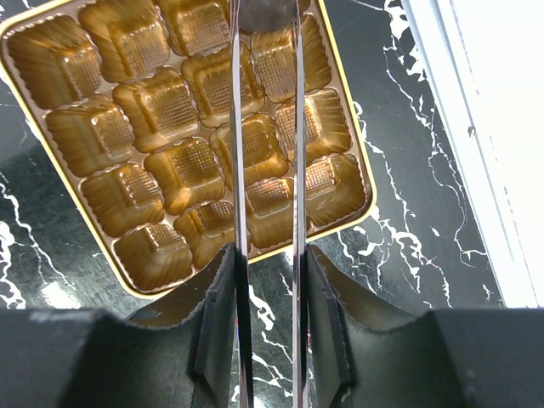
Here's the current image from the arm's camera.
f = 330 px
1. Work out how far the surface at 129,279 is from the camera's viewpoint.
22.4 cm
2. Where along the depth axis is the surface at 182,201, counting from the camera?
25.4 cm
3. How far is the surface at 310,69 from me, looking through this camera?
21.9 cm
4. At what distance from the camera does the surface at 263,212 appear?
26.0 cm
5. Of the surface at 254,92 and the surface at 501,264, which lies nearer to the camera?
the surface at 254,92
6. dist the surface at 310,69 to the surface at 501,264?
25.4 cm
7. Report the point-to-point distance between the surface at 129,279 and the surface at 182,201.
6.7 cm
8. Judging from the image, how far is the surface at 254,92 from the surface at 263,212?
8.9 cm
